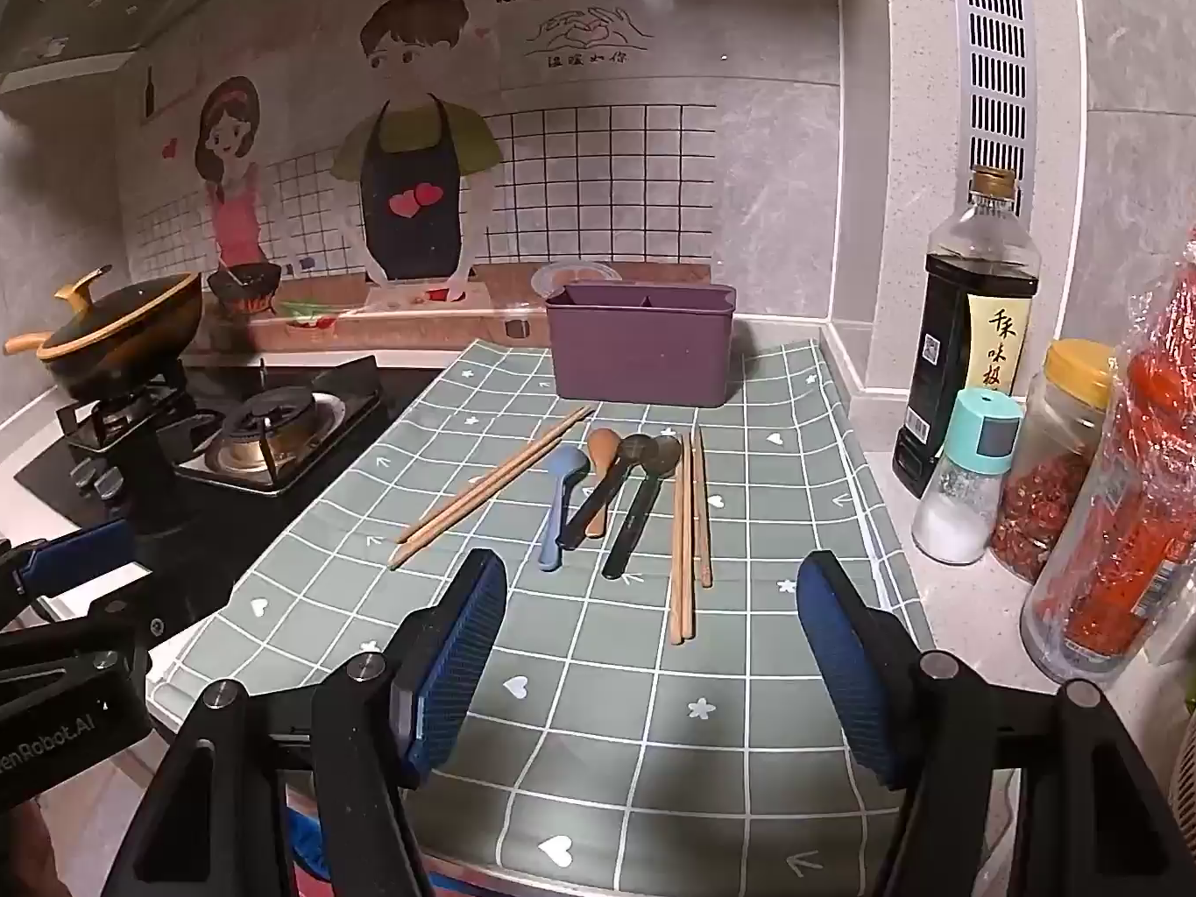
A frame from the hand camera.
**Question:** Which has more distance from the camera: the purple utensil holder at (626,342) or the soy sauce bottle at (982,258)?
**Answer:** the purple utensil holder

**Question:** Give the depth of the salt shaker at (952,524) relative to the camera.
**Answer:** 32.5cm

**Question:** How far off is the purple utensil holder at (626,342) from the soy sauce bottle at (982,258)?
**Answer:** 33.8cm

